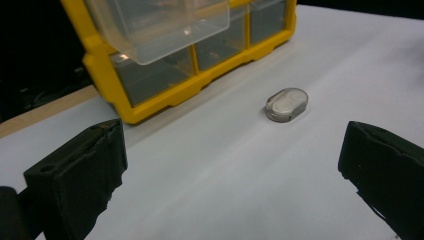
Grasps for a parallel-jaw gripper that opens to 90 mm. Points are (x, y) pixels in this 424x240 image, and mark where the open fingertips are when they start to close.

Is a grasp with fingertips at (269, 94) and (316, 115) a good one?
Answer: Yes

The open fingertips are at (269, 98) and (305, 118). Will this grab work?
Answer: Yes

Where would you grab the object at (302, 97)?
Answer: [[266, 125], [312, 97]]

